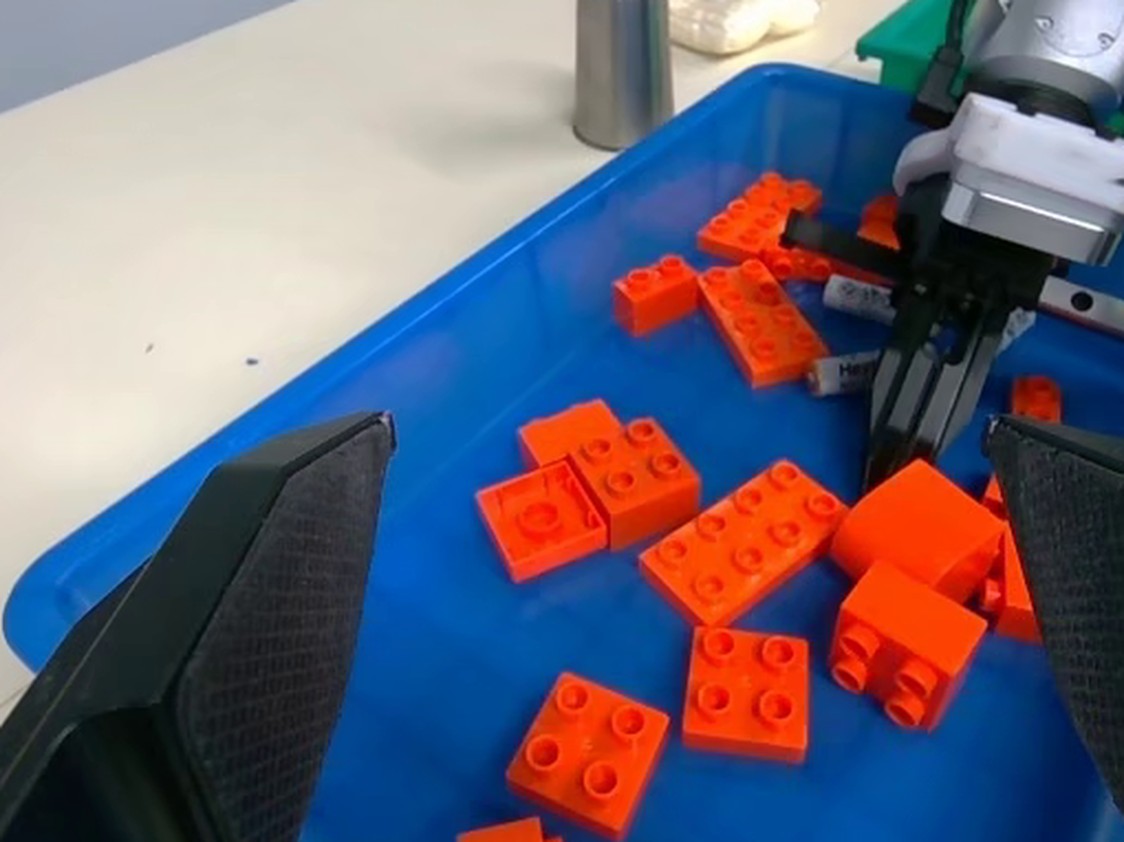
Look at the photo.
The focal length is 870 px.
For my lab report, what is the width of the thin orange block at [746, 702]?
2.9 centimeters
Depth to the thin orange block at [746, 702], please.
21.6 centimeters
